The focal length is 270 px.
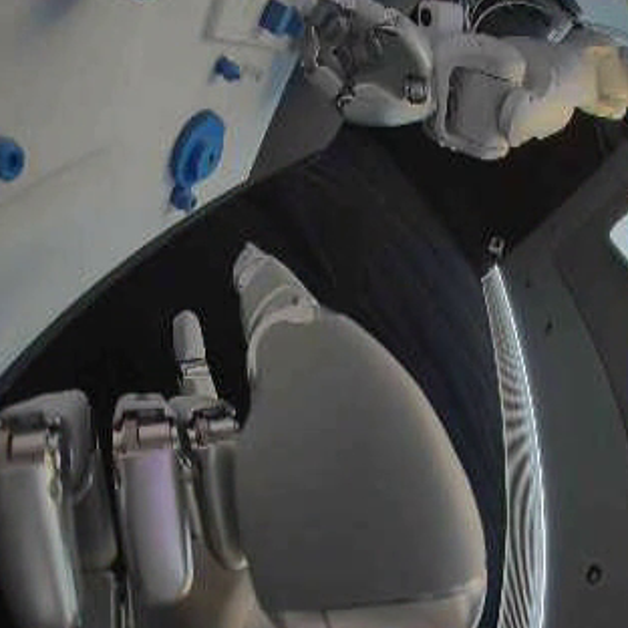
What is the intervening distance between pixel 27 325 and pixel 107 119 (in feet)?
0.410

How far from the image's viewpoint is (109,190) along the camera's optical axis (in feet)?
0.486

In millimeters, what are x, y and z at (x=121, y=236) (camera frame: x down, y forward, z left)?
(-58, 190, 157)

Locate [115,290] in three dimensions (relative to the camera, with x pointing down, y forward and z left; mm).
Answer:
(-24, 217, 187)

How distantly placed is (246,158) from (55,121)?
0.936ft

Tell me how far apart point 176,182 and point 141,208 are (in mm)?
41

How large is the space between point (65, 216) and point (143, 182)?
0.073 metres

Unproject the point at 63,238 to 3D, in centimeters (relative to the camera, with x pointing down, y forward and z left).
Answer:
(-4.6, 12.5, 15.6)

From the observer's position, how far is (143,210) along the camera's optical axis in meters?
0.201

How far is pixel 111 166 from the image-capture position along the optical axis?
0.138m

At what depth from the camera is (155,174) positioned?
0.619ft

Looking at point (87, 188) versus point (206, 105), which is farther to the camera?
point (206, 105)

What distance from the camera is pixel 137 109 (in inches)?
5.19

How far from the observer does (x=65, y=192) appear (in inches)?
4.30

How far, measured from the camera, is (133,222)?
197 millimetres

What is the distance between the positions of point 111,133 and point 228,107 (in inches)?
5.12

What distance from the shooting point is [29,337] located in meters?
0.126

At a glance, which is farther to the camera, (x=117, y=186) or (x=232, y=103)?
(x=232, y=103)

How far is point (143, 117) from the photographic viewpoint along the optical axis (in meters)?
0.141
